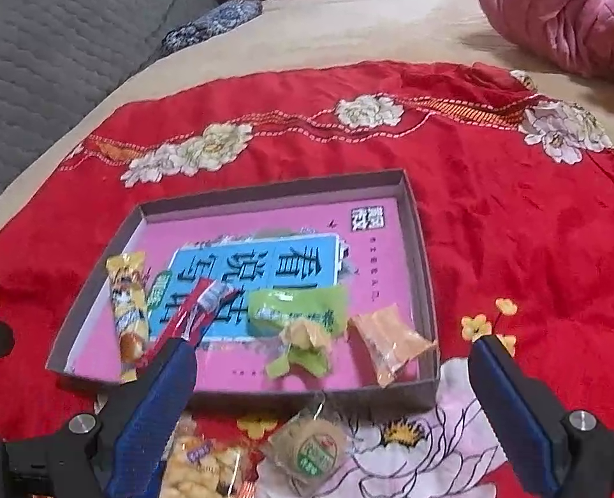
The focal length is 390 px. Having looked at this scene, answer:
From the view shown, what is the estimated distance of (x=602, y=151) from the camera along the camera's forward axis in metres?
0.38

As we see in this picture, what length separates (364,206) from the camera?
0.38 m

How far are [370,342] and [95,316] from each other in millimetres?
259

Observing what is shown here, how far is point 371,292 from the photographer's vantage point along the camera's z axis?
29.7 centimetres

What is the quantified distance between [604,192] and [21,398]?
614 mm

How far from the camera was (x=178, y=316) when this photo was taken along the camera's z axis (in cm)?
28.1

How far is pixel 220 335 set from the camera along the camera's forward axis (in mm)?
294

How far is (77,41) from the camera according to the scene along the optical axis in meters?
0.82

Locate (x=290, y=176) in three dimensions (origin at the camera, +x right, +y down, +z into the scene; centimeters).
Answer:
(-1.9, -8.1, 43.4)

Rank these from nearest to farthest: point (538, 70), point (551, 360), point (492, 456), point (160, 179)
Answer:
point (492, 456) < point (551, 360) < point (160, 179) < point (538, 70)

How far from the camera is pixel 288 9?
126.7 cm

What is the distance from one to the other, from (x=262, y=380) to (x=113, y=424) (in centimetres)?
19.3

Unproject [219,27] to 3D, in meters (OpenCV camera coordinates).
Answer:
(-0.314, -0.757, 1.173)

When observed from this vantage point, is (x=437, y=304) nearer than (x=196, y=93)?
Yes

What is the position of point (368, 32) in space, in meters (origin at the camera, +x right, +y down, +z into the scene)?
(0.142, -0.525, 0.839)

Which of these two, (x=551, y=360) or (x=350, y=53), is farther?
(x=350, y=53)

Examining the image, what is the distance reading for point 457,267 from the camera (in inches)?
11.50

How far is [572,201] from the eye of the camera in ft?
1.06

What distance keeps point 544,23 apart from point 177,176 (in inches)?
25.74

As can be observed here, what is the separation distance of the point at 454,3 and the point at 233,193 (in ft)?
3.52

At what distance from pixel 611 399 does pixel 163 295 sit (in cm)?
36.7

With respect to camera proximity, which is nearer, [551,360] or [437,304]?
[551,360]

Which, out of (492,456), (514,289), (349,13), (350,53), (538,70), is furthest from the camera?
(349,13)
